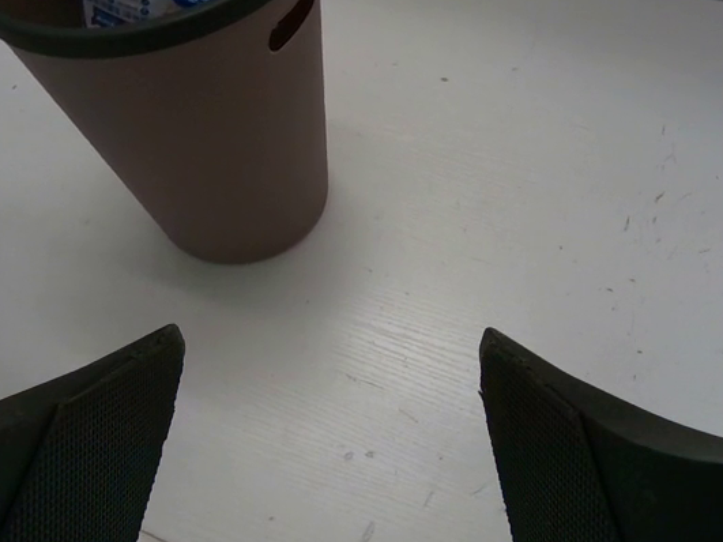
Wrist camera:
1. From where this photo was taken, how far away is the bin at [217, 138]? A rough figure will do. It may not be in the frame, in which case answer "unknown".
31 centimeters
